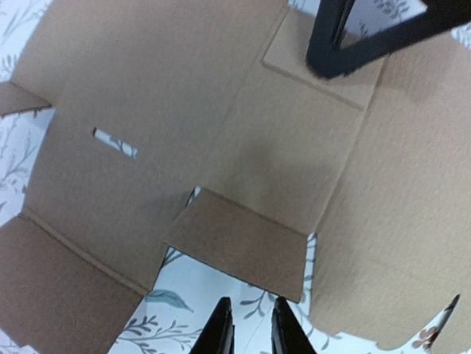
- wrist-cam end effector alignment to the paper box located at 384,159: Right 0.07 m, then up 0.04 m
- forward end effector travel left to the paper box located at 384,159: 0.05 m
